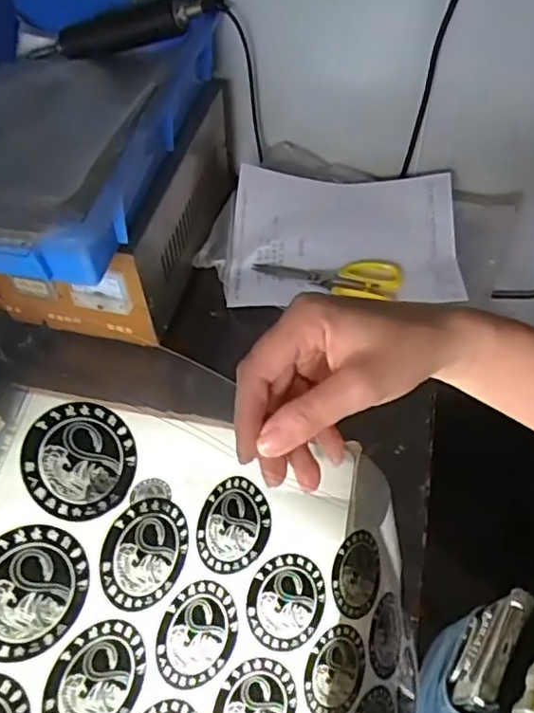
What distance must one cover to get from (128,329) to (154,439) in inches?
5.00

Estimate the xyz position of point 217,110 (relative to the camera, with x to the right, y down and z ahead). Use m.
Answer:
(-0.061, -0.305, 0.752)

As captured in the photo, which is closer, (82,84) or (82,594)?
(82,594)

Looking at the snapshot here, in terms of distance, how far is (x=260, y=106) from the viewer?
0.795 m

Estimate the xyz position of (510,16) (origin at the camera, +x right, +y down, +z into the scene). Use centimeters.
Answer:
(30.7, -42.9, 75.8)

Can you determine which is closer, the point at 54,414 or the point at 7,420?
the point at 54,414

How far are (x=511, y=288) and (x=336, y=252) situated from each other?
12.96 inches

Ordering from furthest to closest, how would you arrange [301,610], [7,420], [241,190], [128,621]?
[241,190], [7,420], [301,610], [128,621]

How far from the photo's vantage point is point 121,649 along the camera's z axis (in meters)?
0.226

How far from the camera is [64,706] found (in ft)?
0.684

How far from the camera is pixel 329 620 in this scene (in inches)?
11.30

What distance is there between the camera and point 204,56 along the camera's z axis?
688 mm

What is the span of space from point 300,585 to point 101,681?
98 millimetres

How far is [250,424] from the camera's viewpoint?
0.922ft

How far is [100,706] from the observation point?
0.219 m

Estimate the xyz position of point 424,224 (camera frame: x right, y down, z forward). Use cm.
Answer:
(20.9, -17.6, 80.0)

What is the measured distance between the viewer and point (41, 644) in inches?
7.94

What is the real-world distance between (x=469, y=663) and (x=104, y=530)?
27.7cm

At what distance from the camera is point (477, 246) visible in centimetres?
88.0

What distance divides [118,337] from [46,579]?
0.506 m

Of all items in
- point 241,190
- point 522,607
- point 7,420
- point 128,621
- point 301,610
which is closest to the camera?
point 128,621

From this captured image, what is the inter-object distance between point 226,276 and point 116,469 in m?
0.554
